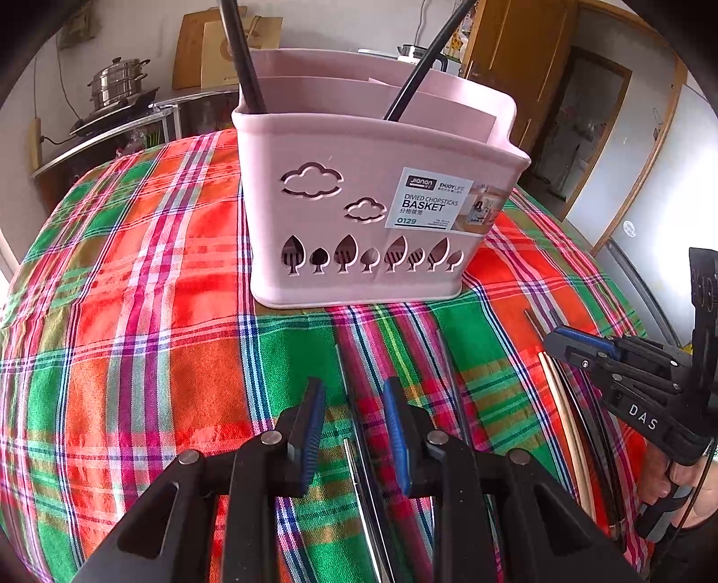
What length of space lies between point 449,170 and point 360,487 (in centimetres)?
14.9

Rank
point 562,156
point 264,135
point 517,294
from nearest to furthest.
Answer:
point 264,135, point 517,294, point 562,156

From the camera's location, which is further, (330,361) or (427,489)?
(330,361)

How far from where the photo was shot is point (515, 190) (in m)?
0.365

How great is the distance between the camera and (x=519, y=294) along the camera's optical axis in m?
0.200

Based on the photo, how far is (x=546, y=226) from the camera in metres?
0.307

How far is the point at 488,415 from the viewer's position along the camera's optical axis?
5.40 inches

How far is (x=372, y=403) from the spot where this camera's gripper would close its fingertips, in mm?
13

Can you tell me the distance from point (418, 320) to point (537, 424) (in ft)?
0.344

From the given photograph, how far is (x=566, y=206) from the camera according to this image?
6.691ft

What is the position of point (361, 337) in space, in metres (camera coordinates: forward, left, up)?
(0.155, -0.003, -0.013)

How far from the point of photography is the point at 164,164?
0.257m

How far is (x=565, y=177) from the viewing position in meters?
2.622

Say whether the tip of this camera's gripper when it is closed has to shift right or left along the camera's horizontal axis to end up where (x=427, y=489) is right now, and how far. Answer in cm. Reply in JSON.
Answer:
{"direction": "right", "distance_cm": 1.9}

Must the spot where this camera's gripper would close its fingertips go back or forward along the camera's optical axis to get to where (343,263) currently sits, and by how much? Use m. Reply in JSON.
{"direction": "forward", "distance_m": 0.020}

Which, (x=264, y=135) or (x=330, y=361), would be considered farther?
(x=330, y=361)

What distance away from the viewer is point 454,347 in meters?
0.160

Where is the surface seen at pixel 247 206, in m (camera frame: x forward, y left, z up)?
(0.114, 0.050, 0.050)

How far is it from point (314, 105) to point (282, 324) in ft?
0.388

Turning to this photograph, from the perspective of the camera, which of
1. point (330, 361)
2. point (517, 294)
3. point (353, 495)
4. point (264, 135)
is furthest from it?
point (517, 294)

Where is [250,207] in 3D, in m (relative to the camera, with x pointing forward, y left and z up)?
(0.113, 0.048, 0.049)

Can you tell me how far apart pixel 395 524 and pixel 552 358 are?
15.7 cm

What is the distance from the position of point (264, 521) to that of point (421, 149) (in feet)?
0.439

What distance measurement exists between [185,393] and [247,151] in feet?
0.378

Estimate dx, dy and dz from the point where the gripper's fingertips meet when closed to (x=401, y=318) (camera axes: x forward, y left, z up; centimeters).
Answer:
(3.5, -2.8, 3.2)

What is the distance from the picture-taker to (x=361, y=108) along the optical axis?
0.112 m

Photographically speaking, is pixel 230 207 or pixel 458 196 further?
pixel 230 207
